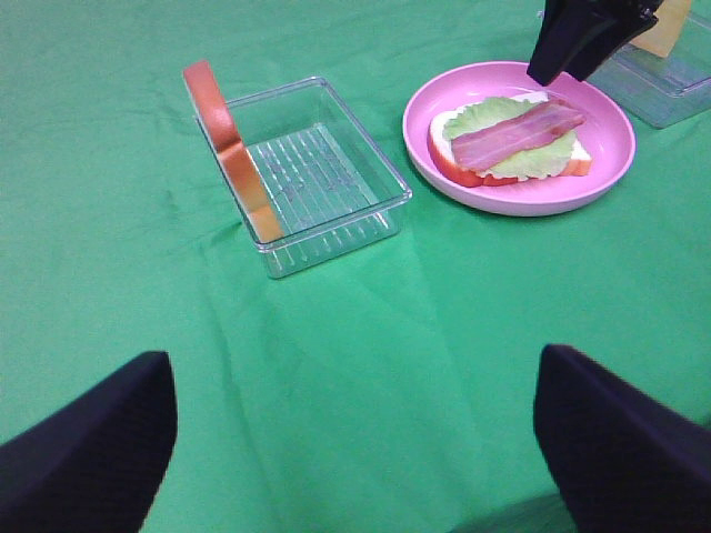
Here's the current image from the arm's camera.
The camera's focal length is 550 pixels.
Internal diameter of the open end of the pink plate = 19.3 cm
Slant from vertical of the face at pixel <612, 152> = 50°
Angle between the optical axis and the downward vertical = 38°
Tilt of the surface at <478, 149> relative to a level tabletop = 17°
